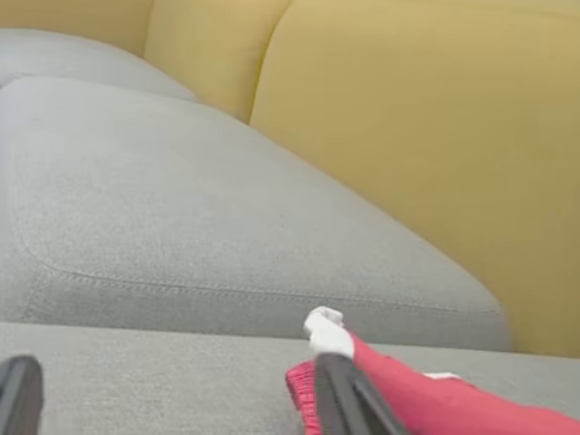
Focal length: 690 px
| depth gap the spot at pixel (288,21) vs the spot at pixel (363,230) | 768 millimeters |
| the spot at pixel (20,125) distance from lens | 1017 millimeters |
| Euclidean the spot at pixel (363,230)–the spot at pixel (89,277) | 364 millimeters |
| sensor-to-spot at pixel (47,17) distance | 2717 millimeters |
